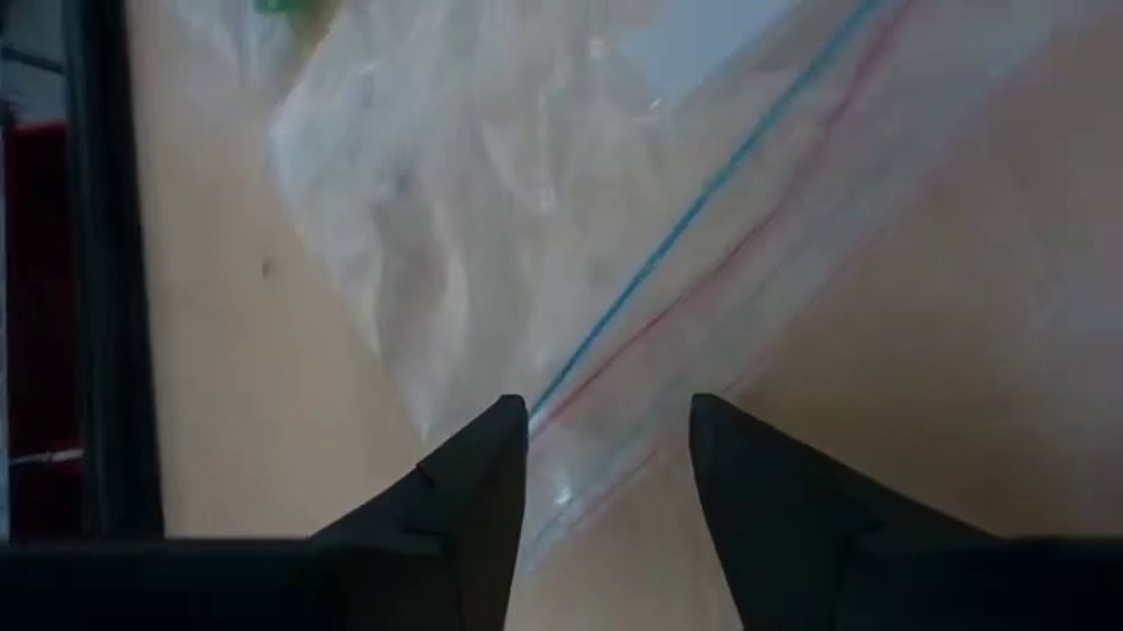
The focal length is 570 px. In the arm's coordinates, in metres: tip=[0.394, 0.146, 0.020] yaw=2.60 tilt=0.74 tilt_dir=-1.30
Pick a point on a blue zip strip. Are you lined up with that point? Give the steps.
Blue zip strip: pixel (825, 60)
Where the gripper would land if lowered vertically: (654, 416)
Error right in the picture ≈ 0.038 m
Error up in the picture ≈ 0.068 m
Picture right, in the arm's axes = (cos(yaw), sin(yaw)) = (cos(2.60), sin(2.60)) = (-0.857, 0.516)
Picture up, in the arm's axes = (-sin(yaw), cos(yaw)) = (-0.516, -0.857)
Move = error right · picture right + error up · picture up = 0.038 · (-0.857, 0.516) + 0.068 · (-0.516, -0.857) = (-0.068, -0.039) m
Target = tip + move = (0.394, 0.146) + (-0.068, -0.039) = (0.326, 0.107) m
Length of the move = √((-0.068)² + (-0.039)²) = 0.078 m
Lined up (within 0.02 m)? 0.078 ≥ 0.02, so no
